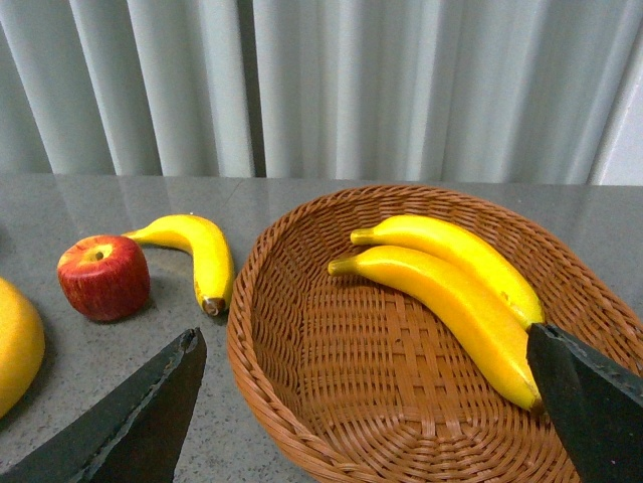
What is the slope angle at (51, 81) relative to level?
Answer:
around 87 degrees
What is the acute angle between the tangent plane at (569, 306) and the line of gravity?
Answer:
around 22 degrees
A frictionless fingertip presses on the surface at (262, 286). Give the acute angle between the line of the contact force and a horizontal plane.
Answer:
around 22 degrees
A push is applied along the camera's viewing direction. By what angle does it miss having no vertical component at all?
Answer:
around 29 degrees
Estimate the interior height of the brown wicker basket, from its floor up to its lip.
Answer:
around 59 mm
